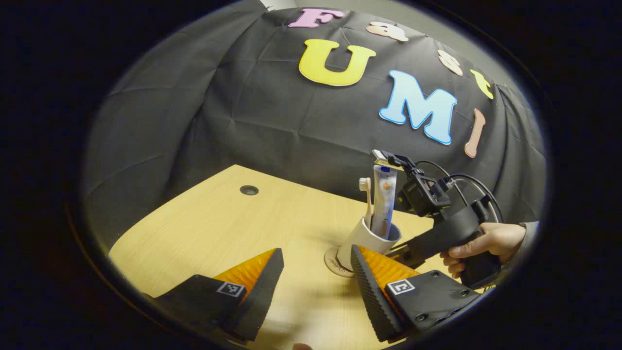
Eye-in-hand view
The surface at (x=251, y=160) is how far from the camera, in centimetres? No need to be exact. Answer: 77cm
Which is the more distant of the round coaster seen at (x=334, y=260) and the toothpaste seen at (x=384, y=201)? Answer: the round coaster
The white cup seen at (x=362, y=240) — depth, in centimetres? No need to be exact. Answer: 25cm
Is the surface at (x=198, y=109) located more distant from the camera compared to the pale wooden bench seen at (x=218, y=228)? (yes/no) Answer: yes
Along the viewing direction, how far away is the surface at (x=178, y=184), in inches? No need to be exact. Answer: 33in
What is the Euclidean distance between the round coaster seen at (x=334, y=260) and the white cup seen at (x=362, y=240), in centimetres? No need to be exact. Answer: 10cm
